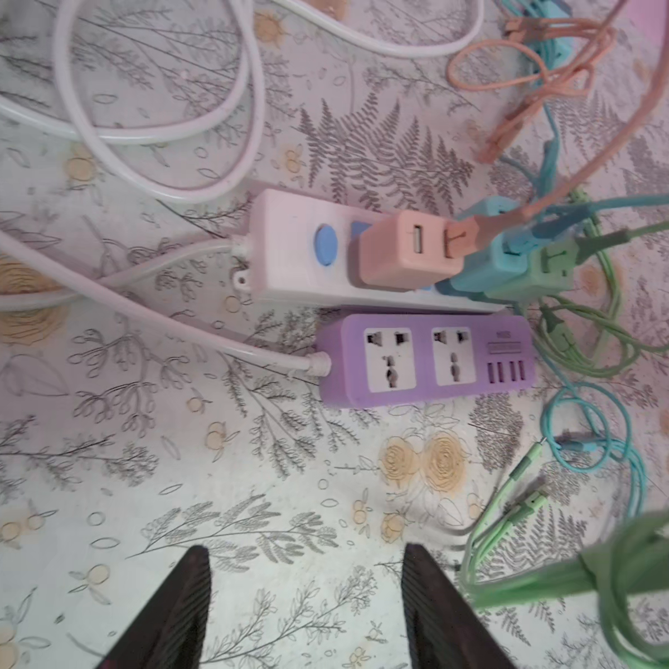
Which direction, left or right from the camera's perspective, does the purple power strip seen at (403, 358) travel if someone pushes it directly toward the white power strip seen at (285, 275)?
left
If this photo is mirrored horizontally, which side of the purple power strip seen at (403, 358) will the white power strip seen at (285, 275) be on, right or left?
right
